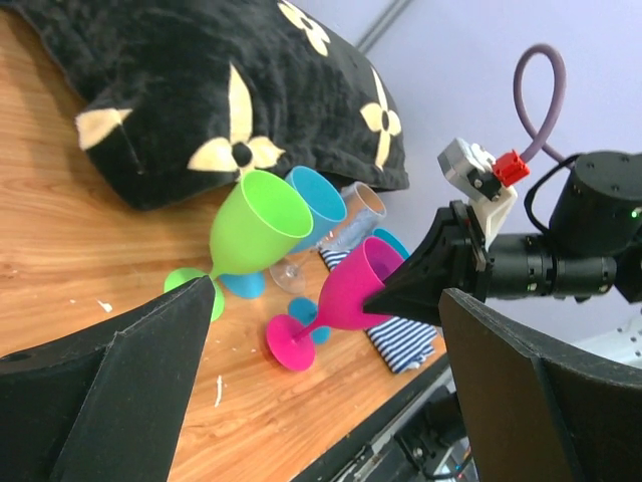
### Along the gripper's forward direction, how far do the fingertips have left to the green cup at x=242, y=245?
147 mm more.

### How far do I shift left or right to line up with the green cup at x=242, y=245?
My estimate is 80 mm left.

